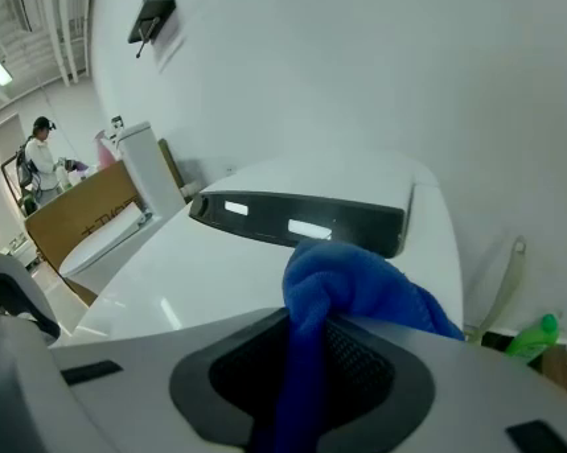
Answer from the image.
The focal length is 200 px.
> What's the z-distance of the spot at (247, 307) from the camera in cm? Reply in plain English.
The z-distance from the camera to the spot at (247, 307) is 14.8 centimeters.
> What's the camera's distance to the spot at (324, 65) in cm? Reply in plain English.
Relative to the camera, the spot at (324, 65) sits at a depth of 26.7 centimeters.
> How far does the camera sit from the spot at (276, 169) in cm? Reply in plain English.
The camera sees the spot at (276, 169) at a depth of 26.2 centimeters.
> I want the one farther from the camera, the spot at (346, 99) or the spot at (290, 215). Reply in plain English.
Comparing how far the spot at (346, 99) and the spot at (290, 215) are from the camera, the farther is the spot at (346, 99).
